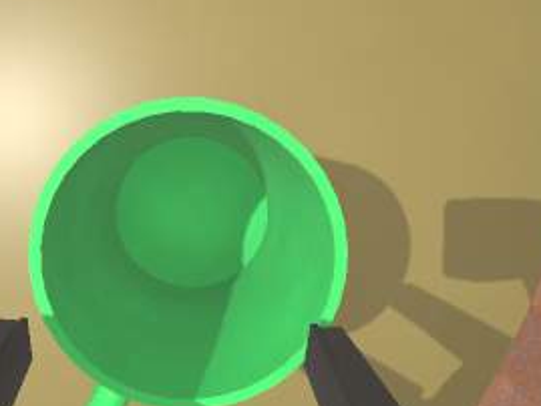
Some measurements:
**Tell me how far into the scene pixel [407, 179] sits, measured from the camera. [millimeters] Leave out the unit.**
234

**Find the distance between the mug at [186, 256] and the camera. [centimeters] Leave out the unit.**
21.7

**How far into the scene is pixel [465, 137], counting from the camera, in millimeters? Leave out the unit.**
237

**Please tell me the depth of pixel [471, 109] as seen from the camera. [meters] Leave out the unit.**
0.236

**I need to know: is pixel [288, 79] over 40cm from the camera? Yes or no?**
no

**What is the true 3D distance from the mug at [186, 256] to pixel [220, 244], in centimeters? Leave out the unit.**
1.6

